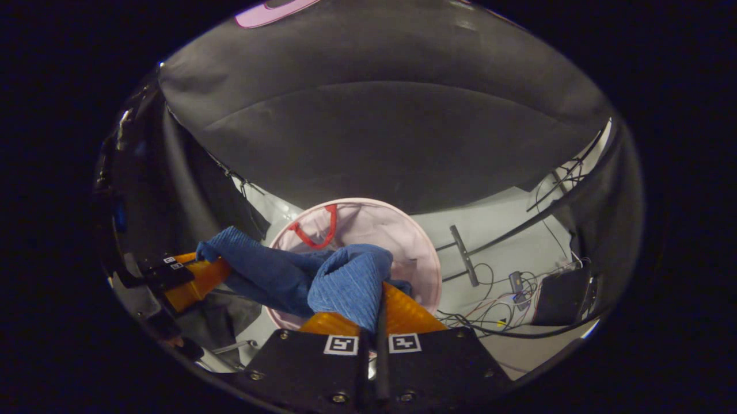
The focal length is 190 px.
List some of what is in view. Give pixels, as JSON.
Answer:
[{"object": "dark box", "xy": [561, 299]}]

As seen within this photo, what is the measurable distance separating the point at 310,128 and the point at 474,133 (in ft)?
1.330

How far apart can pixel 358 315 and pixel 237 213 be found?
860 millimetres

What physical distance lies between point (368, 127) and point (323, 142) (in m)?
0.123

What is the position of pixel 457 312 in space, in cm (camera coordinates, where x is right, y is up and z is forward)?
(34.8, -45.7, 57.2)

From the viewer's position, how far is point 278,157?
450 mm

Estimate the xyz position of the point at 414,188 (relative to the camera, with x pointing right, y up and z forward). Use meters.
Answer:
(0.157, 0.094, 0.637)

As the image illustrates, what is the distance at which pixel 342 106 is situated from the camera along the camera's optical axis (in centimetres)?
32.9

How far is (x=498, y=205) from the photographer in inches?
31.32

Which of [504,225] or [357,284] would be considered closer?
[357,284]

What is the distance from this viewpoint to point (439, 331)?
0.216 ft

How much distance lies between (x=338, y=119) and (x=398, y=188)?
1.163ft

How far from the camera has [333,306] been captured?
100 mm

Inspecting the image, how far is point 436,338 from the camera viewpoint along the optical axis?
0.199 feet

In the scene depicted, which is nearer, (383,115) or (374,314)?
(374,314)

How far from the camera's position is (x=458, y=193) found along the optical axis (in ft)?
2.196

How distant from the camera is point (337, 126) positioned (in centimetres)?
38.1

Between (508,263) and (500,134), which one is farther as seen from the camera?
(508,263)
